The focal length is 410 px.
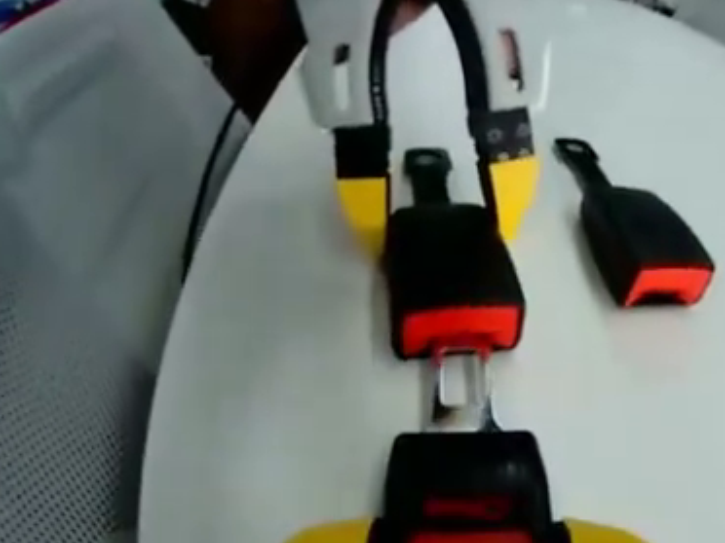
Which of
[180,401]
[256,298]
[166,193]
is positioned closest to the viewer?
[180,401]

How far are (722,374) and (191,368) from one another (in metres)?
0.243

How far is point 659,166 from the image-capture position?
0.247 metres

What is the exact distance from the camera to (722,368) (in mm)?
131

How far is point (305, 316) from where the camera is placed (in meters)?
0.184

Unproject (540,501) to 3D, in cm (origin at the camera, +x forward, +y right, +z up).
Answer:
(9.6, 4.9, -6.5)

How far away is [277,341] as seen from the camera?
0.579 ft

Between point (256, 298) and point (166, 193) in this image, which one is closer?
point (256, 298)

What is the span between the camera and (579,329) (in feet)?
0.519

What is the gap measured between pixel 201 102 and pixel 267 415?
0.266 m

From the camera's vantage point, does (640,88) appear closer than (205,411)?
No

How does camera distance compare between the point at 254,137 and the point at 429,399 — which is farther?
the point at 254,137

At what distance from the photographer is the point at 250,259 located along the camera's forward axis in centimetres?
21.7

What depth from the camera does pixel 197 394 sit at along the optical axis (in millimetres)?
164

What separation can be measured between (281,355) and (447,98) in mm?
272

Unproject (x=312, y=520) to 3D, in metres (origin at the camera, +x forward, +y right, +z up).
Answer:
(0.121, -0.021, -0.083)

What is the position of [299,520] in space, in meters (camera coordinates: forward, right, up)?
(0.122, -0.026, -0.083)

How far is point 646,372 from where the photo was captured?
5.45 inches

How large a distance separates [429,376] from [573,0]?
1.287m

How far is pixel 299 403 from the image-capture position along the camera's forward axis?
15.4 cm

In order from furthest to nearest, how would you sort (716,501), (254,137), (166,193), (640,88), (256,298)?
(640,88) > (254,137) > (166,193) > (256,298) > (716,501)

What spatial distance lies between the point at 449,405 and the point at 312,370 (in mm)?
57

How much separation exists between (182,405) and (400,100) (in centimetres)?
29.3
